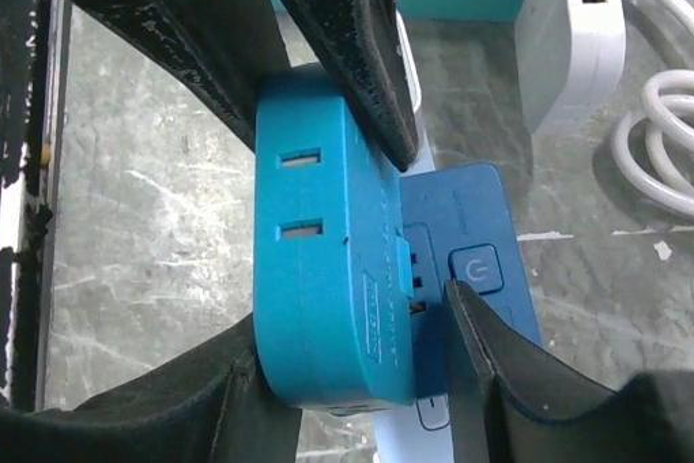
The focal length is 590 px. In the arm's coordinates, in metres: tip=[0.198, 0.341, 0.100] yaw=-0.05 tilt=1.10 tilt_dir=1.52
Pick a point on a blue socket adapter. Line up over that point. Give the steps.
Blue socket adapter: pixel (334, 264)
Going straight down, the gripper lands at: (379, 294)
Gap right in the picture ≈ -0.004 m
Gap up in the picture ≈ -0.002 m
Picture right, in the arm's axes = (cos(yaw), sin(yaw)) = (cos(-0.05), sin(-0.05)) = (0.999, -0.050)
Picture up, in the arm's axes = (-sin(yaw), cos(yaw)) = (0.050, 0.999)
Move = gap right · picture right + gap up · picture up = -0.004 · (0.999, -0.050) + (-0.002) · (0.050, 0.999) = (-0.004, -0.002) m
Target = tip + move = (0.198, 0.341) + (-0.004, -0.002) = (0.194, 0.339) m
Length of the move = √((-0.004)² + (-0.002)²) = 0.004 m
Lined up before the move (within 0.02 m)? 0.004 < 0.02, so yes
